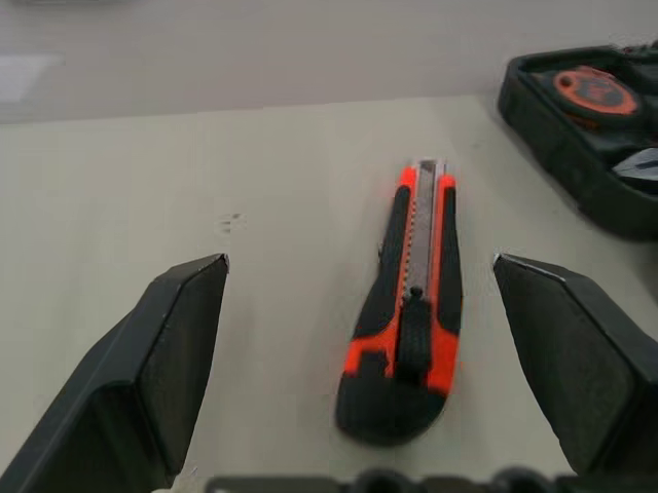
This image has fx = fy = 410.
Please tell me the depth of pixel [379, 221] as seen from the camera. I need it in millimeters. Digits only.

196

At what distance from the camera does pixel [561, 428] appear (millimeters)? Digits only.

73

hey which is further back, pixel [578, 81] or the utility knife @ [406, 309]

pixel [578, 81]

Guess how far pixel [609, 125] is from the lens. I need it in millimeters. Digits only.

229

